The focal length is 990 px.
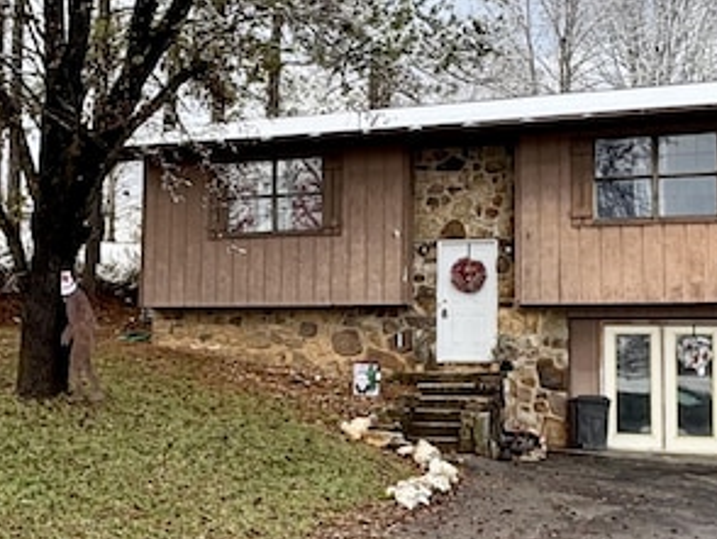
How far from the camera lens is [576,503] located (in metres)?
8.29

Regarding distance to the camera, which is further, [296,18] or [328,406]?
[328,406]

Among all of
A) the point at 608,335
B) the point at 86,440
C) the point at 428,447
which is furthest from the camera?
the point at 608,335

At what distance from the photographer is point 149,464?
759 centimetres

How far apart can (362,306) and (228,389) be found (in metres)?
2.10

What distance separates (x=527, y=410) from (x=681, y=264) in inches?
99.7

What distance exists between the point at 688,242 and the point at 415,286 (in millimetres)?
3338

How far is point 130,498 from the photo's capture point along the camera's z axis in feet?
22.2

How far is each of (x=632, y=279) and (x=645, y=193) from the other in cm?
98

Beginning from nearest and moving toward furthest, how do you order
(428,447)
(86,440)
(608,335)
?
(86,440) < (428,447) < (608,335)

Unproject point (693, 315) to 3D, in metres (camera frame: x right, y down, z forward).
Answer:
(3.80, 0.53, 11.04)

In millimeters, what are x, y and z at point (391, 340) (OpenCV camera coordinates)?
(421, 854, 12297)

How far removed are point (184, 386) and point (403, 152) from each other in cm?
384

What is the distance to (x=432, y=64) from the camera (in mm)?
10055

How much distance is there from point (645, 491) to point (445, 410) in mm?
2448

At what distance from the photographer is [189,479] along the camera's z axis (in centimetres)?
742

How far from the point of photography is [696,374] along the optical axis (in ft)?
36.5

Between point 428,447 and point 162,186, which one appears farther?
point 162,186

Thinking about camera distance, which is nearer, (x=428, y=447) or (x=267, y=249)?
(x=428, y=447)

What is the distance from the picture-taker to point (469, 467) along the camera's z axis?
375 inches

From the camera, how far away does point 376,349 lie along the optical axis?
12.4 metres

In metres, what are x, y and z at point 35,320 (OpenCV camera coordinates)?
(-2.73, 0.42, 8.79)

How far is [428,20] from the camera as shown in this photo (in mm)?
11996
